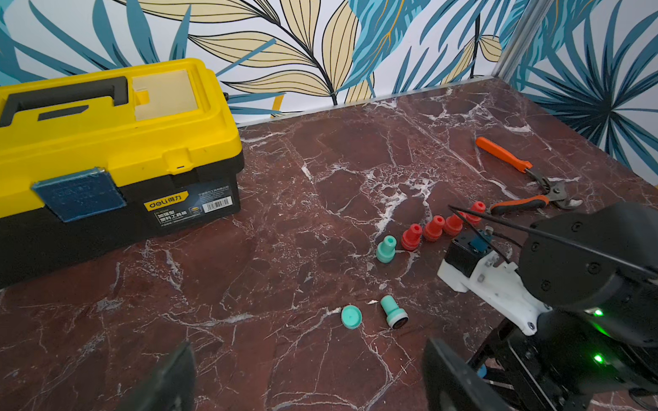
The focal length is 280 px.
### How far does the camera sit from the standing teal stamp at (386, 249)? Give it in centimetres.
It's roughly 41.9 centimeters from the lens.

### From where the camera sits, does the surface at (270, 65) lie nearer than the surface at (574, 230)? Reply YES or NO.
NO

### Measure how far the standing teal stamp at (386, 249) and the surface at (574, 230) are from each other. Give it in centimetres.
About 24.3 centimeters apart.

### The surface at (305, 89) is how far from the surface at (480, 85)? Give it in centimetres.
49.5 centimeters or so.

### Depth order question: does the surface at (386, 316) come after the surface at (494, 17) going away from the camera? Reply YES or NO.
NO

### Which is the more faraway one, the surface at (480, 85) or the surface at (145, 335)?
Looks like the surface at (480, 85).

### Need depth of the surface at (305, 89) from the camera. Give it in centimetres.
Roughly 63.4 centimeters from the viewpoint.

### Judging from the image, how far is the surface at (386, 316) from the surface at (145, 335)? Give it in centimetres.
Approximately 30.4 centimeters.

